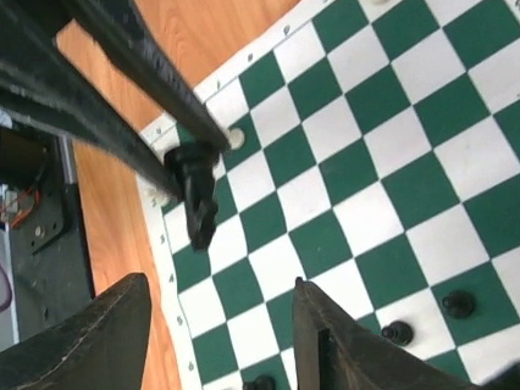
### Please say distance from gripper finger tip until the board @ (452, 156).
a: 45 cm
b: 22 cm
b: 22 cm

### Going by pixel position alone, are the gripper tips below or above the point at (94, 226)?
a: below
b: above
a: below

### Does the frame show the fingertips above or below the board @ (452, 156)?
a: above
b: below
b: below

